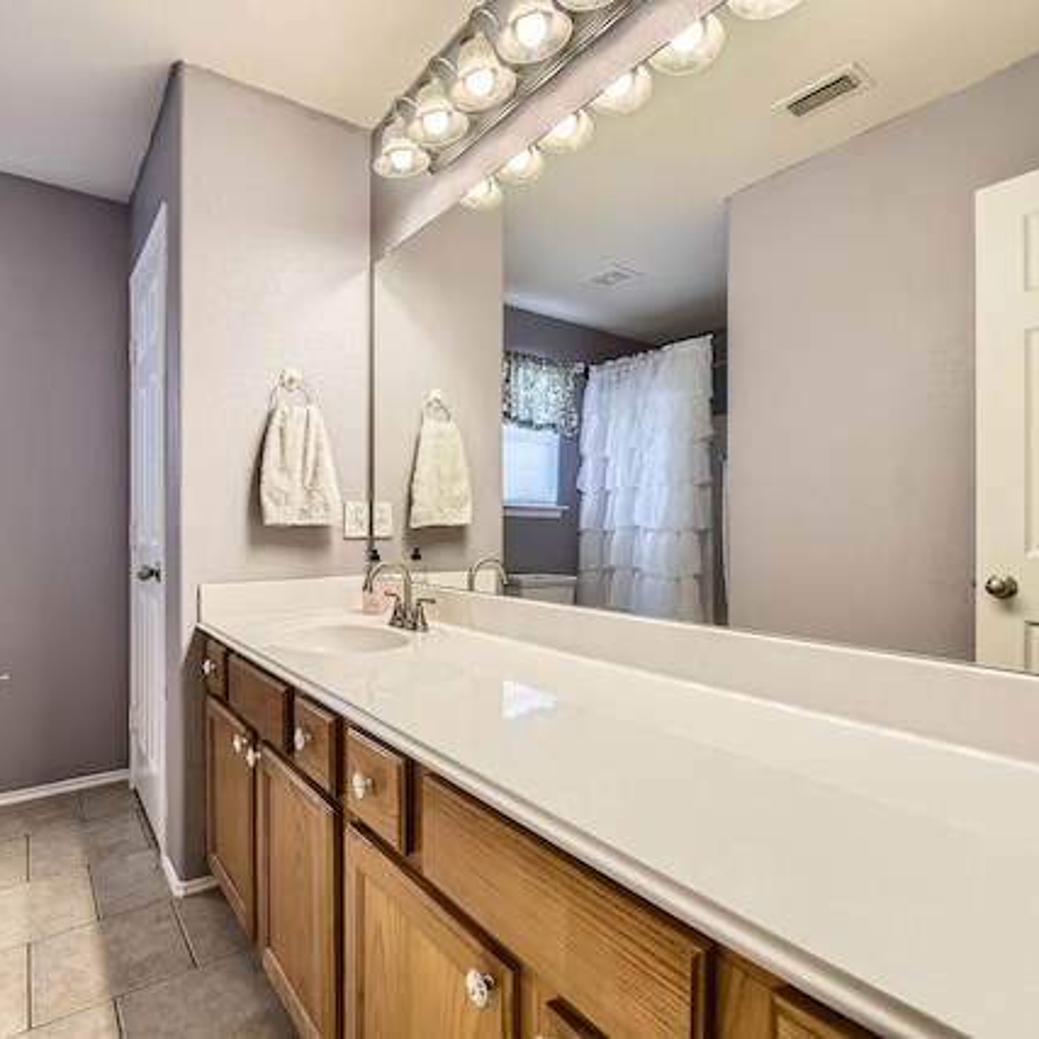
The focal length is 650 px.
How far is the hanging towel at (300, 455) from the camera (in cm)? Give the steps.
Opposite edges: (300, 403), (300, 527)
Actual size: about 36.2 cm
Apparent size = 527 - 403 = 124 px
Depth = focal length * actual size / apparent size = 650 * 36.2 / 124 = 189.8 cm
